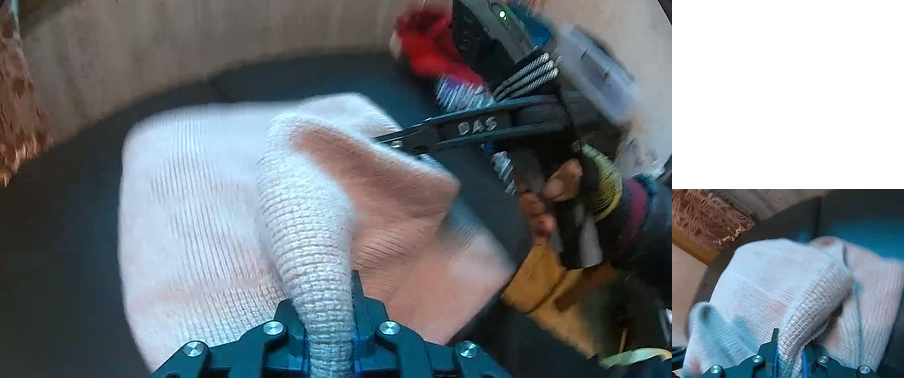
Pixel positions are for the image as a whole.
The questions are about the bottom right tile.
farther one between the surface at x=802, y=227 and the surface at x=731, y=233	surface at x=731, y=233
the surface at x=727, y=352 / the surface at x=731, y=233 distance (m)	0.692
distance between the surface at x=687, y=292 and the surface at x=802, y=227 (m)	1.858
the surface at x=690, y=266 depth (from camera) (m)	1.571
